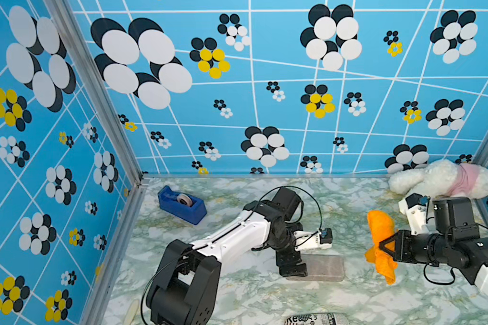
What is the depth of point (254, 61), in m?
0.959
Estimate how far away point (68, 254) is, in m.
0.901
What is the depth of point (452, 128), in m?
1.117
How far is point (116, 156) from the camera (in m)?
1.147
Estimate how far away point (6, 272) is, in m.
0.698
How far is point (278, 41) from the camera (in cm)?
92.3
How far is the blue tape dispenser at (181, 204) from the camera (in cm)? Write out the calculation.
Edges: (157, 193), (205, 216)
Physical size ≈ 16.5 cm
Apparent size = sqrt((205 - 157)^2 + (216 - 193)^2) = 53 px
Focal length ≈ 350 px
Depth = focal length * physical size / apparent size = 350 * 16.5 / 53 = 109.0 cm
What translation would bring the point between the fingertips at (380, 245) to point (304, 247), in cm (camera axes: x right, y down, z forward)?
-17.5, 0.5, 1.2
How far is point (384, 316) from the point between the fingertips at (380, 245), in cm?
21.7
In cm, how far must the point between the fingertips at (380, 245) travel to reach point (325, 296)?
22.6
